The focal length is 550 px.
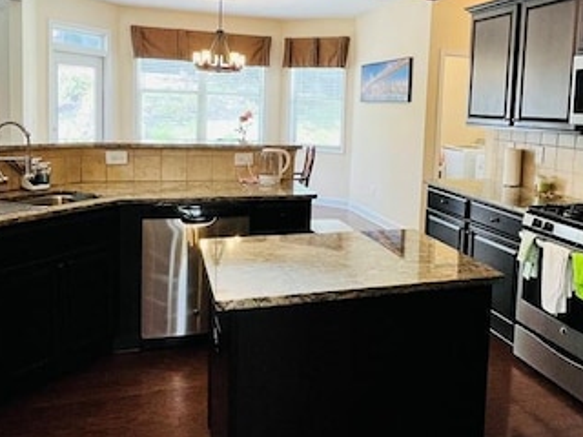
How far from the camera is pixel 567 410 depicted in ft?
9.12

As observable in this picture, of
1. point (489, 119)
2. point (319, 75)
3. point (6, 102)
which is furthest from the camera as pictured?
point (319, 75)

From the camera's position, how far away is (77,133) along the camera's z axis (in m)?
7.38

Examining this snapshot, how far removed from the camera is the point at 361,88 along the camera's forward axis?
727cm

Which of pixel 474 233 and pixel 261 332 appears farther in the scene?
pixel 474 233

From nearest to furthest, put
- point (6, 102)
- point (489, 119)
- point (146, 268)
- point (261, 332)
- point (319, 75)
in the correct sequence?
point (261, 332) < point (146, 268) < point (489, 119) < point (6, 102) < point (319, 75)

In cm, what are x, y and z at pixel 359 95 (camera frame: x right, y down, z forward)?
(96, -172, 736)

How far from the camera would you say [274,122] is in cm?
836

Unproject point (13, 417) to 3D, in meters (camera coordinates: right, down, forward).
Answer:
(-1.25, 0.89, 2.75)

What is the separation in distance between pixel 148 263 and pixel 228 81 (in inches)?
213

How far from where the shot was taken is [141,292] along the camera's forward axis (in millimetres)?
3322

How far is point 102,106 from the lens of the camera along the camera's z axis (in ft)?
24.9

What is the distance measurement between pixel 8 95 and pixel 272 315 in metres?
5.38

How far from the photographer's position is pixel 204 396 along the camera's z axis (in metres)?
2.93

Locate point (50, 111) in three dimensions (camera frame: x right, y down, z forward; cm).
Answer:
(-290, -133, 682)

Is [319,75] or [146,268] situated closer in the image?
[146,268]

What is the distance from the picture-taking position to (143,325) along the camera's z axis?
3378 millimetres

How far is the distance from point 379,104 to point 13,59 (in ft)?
13.5

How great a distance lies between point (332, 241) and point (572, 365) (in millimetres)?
1549

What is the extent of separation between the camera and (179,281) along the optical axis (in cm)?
334

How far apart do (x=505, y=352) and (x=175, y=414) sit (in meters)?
1.99

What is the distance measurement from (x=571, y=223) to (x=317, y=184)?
563 centimetres

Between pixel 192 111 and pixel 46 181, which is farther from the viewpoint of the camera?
pixel 192 111
